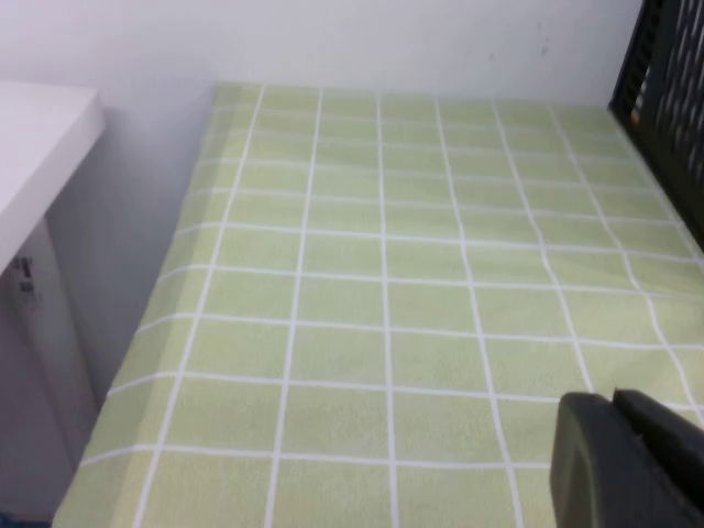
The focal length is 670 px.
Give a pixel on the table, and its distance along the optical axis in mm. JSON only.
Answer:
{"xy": [386, 275], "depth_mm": 385}

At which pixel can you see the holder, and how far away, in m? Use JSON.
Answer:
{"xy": [664, 88], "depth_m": 0.508}

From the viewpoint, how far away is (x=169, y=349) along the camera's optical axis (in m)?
0.325

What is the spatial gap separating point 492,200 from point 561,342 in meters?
0.139

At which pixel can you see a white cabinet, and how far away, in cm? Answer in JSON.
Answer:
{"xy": [34, 132], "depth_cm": 50.5}

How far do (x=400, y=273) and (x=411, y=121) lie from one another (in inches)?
8.08

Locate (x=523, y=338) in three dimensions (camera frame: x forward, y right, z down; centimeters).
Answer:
(35.2, 8.8, 3.5)

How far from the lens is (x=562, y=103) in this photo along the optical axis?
0.598 m

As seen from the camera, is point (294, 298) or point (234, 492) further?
point (294, 298)

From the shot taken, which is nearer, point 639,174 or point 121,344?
point 639,174

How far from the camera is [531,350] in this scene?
1.131 ft

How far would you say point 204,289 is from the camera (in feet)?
1.192

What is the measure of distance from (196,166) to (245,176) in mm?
41

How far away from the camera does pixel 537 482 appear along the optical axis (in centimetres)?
28.2

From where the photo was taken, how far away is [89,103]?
1.824 ft

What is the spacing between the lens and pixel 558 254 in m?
0.415

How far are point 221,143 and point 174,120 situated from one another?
0.130 meters

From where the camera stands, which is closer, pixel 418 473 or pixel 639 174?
pixel 418 473

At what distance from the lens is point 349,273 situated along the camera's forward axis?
38.5cm

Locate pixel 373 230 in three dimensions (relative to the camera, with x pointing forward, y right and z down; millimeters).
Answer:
(421, 12, -26)
